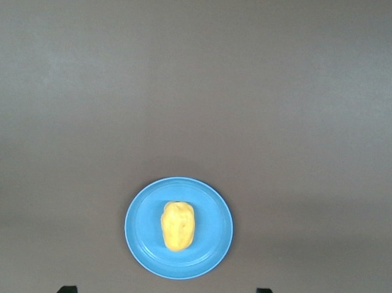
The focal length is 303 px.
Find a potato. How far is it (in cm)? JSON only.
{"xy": [177, 226], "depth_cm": 51.7}
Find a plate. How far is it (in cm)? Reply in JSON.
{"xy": [211, 230], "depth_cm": 56.6}
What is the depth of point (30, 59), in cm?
52.0
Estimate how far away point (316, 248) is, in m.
0.574
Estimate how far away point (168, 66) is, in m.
0.517
